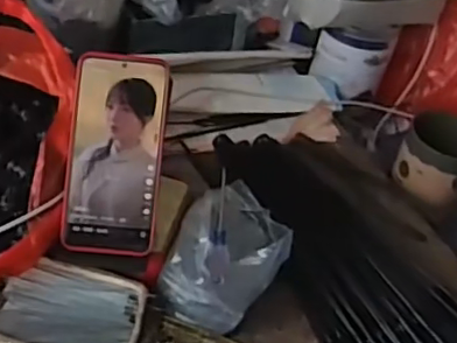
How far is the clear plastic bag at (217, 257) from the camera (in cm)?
58.5
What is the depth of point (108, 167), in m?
0.544
